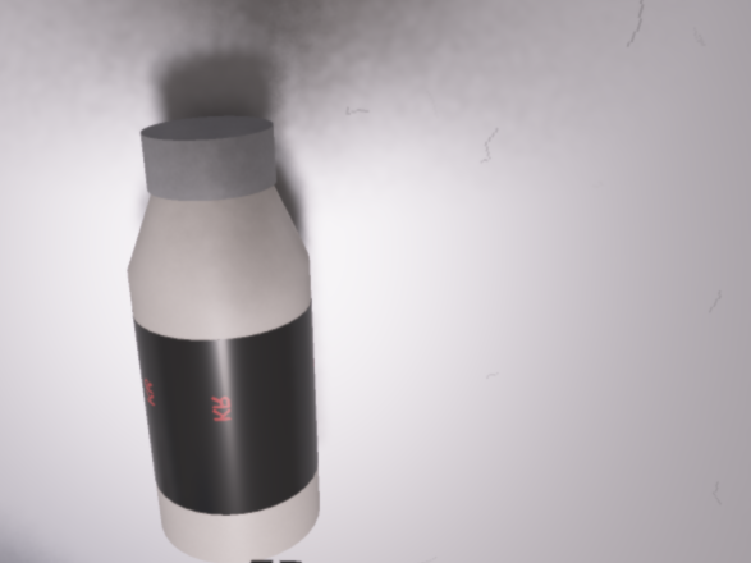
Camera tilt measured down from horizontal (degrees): 67
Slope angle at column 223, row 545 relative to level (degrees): 9
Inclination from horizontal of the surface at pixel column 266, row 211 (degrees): 57
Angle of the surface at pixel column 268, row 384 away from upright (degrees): 61
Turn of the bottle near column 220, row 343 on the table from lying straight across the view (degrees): 90
